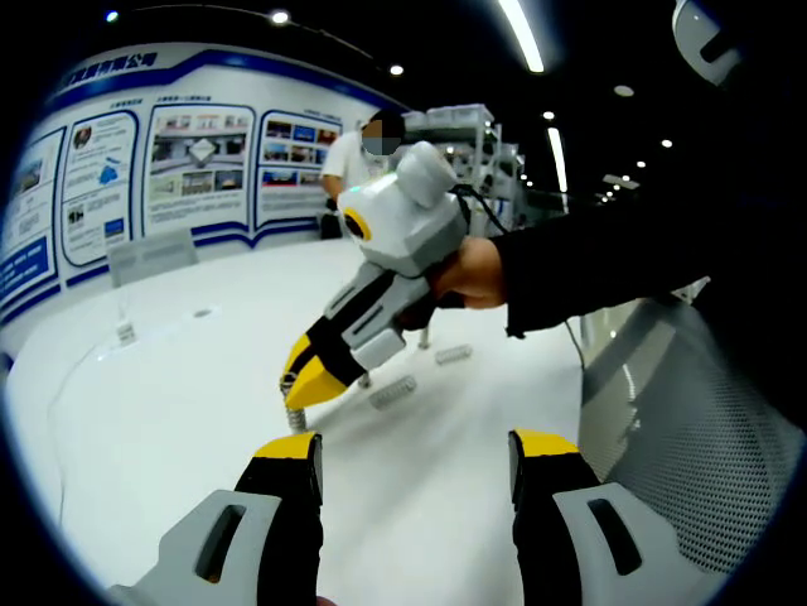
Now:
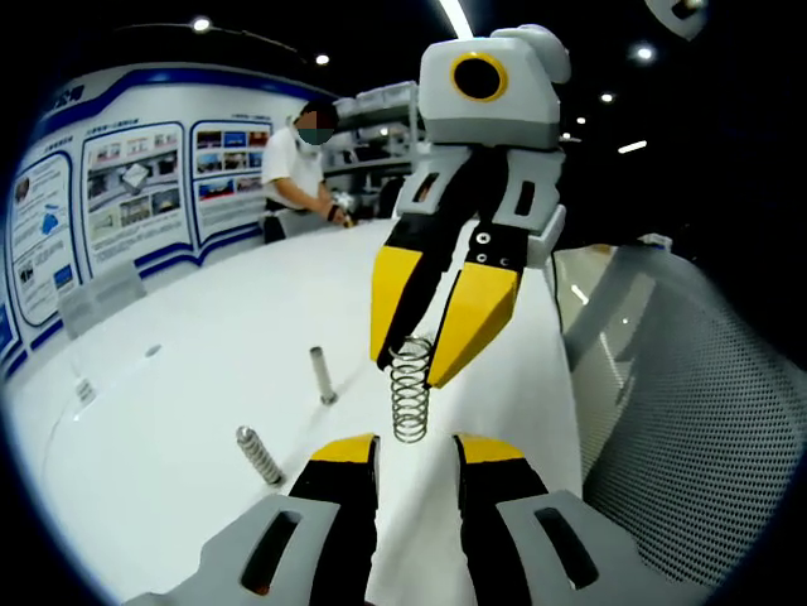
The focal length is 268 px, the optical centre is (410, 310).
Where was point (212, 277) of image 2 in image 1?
[264, 259]
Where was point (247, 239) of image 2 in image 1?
[303, 231]
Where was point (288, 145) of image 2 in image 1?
[353, 150]
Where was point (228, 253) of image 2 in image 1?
[283, 240]
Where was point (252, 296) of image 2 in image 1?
[304, 284]
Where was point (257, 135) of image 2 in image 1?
[327, 134]
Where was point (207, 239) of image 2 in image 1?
[264, 223]
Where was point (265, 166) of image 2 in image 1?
[331, 165]
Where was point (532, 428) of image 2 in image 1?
hidden
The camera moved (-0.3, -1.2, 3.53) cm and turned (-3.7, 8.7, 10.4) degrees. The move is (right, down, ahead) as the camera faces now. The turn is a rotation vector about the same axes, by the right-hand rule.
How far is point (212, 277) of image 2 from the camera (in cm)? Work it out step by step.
Same point in image 1: (264, 259)
Lens distortion: too large to triangulate
Estimated depth ≈ 70.1 cm
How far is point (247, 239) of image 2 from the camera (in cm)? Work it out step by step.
Same point in image 1: (303, 231)
Lens distortion: too large to triangulate
Estimated depth ≈ 215.8 cm
